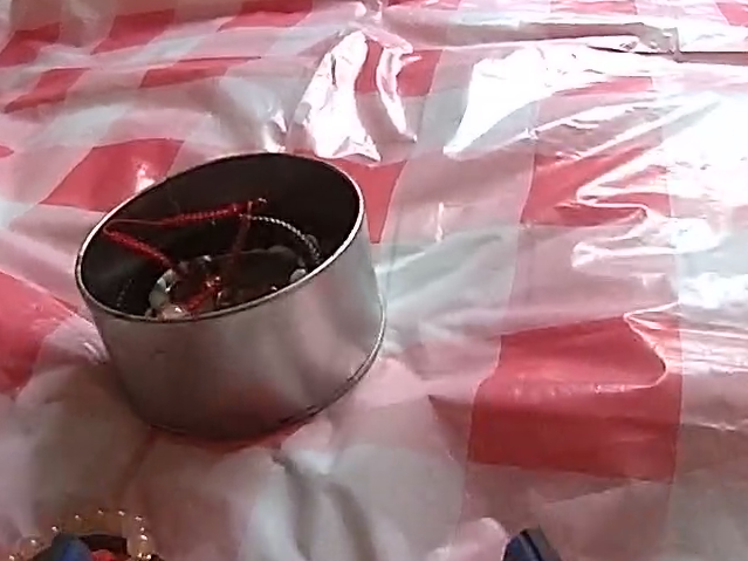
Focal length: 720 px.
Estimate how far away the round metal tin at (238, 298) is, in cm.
22.1
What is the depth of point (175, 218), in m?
0.26
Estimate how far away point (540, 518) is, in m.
0.17
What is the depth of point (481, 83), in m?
0.33
